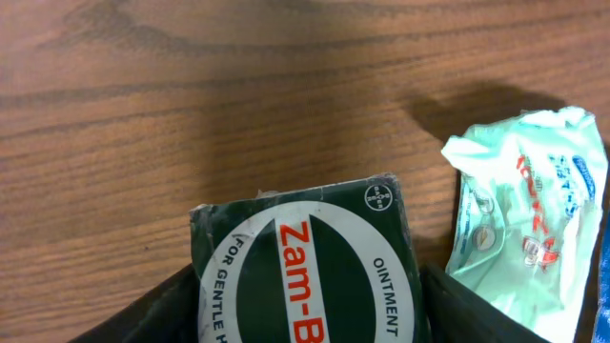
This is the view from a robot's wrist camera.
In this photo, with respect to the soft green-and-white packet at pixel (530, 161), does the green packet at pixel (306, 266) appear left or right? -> left
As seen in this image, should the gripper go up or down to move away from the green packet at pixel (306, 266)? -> down
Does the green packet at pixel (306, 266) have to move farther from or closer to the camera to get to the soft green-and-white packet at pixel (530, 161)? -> farther
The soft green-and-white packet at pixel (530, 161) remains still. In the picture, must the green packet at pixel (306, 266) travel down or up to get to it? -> up
